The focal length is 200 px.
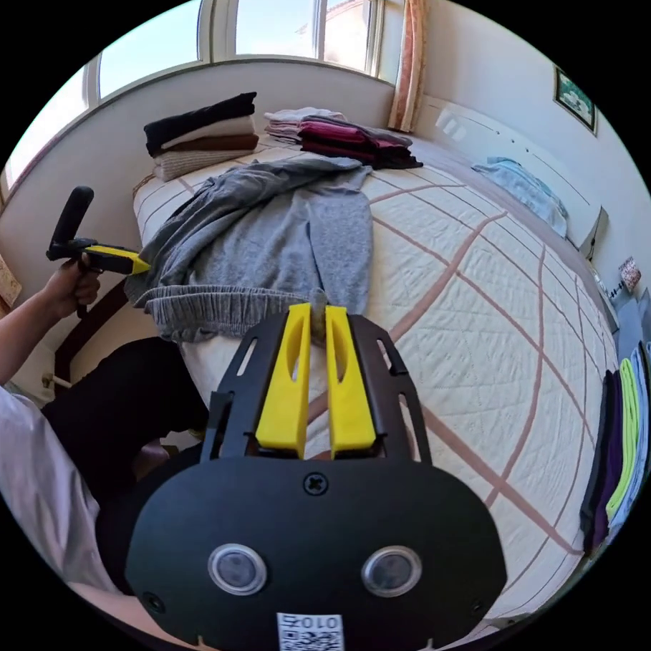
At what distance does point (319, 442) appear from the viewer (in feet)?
0.41

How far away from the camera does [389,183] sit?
1.300ft

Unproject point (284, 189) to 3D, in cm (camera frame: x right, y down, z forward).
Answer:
(-6.9, -23.4, 29.6)

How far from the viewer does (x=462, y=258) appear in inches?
10.15

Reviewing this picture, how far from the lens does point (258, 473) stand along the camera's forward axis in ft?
0.14

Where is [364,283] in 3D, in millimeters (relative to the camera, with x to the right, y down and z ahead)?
(40, -43, 197)

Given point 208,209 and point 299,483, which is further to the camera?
point 208,209

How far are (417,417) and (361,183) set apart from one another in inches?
17.88

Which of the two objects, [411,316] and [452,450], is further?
[411,316]

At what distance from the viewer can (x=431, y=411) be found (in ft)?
0.46

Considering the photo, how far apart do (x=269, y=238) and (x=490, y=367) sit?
0.29 metres

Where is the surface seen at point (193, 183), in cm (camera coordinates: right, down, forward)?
(-34.0, -37.4, 37.7)

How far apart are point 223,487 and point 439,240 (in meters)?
0.36

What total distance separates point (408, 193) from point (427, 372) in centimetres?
41.0

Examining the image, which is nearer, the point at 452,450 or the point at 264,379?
the point at 264,379

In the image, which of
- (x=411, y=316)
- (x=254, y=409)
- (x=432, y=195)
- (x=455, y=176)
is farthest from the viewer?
(x=455, y=176)

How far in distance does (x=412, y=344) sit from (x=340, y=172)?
0.42 meters

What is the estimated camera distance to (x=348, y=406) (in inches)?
2.71

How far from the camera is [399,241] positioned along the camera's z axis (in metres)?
0.26

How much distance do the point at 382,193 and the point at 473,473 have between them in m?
0.46

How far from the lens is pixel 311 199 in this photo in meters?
0.30

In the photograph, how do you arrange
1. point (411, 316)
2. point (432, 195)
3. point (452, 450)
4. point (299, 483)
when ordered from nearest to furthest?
1. point (299, 483)
2. point (452, 450)
3. point (411, 316)
4. point (432, 195)

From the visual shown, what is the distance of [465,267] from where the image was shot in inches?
9.72
